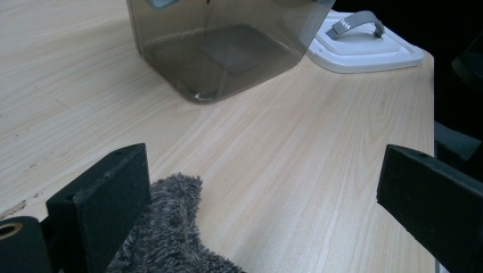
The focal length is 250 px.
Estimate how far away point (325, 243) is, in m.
0.181
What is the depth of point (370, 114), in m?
0.302
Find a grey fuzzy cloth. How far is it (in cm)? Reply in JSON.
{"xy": [163, 247], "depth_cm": 11.9}
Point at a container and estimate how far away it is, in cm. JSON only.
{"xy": [217, 44], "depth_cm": 19.9}
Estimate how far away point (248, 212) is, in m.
0.185
